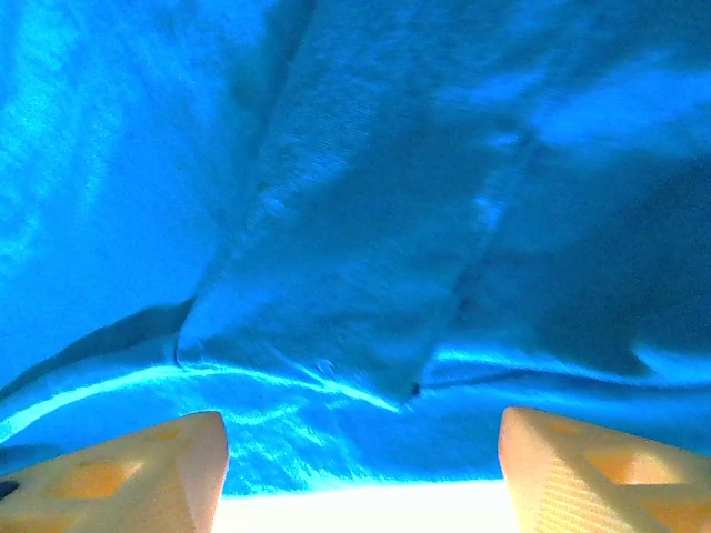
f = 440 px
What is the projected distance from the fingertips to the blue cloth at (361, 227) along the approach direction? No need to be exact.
0.04m
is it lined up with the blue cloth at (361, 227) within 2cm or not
No
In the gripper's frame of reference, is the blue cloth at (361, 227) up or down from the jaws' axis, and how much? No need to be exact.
Up: 0.03m
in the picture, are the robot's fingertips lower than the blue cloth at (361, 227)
Yes
